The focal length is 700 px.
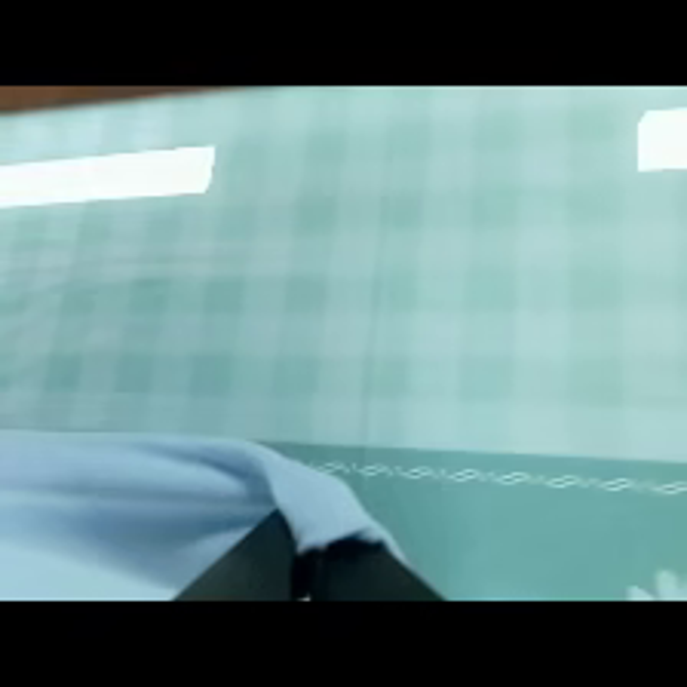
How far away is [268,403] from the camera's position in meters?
0.605

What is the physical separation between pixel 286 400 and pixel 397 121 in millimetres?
285

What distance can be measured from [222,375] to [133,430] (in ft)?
0.314

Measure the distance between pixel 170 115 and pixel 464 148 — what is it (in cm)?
31.5

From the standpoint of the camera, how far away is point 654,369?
52.4 centimetres

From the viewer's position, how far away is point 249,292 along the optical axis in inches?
25.51

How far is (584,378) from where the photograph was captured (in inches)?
21.07

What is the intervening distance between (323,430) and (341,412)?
0.071 feet

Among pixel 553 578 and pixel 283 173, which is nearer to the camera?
pixel 553 578

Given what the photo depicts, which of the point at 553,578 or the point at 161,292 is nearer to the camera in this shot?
the point at 553,578

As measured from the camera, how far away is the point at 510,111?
625mm

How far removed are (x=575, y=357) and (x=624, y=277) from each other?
0.077 metres

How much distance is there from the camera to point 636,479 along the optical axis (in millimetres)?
500

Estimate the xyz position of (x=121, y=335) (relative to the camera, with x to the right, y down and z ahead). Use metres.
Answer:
(-0.170, -0.044, 0.673)

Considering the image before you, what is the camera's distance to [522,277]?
577 millimetres

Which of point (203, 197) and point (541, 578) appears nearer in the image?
point (541, 578)

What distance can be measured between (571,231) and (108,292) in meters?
0.430

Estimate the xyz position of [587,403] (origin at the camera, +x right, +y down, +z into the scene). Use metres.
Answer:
(0.217, 0.016, 0.528)

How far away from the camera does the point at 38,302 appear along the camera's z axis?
719 millimetres

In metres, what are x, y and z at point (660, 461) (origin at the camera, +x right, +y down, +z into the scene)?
(0.257, 0.057, 0.500)

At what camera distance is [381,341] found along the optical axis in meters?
0.594
